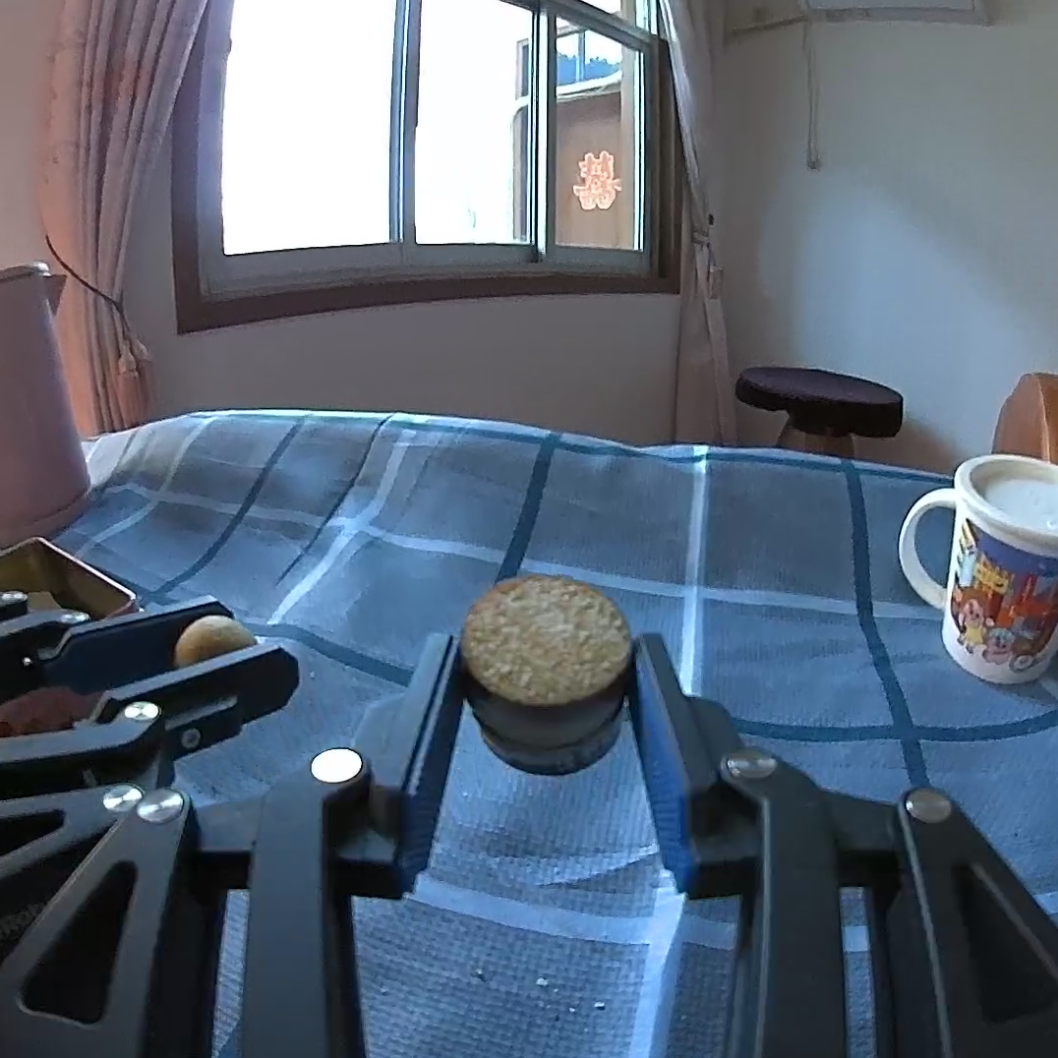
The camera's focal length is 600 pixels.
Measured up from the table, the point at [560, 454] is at four centimetres.
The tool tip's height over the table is nine centimetres.
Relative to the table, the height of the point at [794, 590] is zero centimetres.
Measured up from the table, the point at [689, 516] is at three centimetres.
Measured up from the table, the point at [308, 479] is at two centimetres.
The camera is eighteen centimetres above the table.
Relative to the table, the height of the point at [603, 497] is three centimetres.
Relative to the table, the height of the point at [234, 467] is two centimetres.
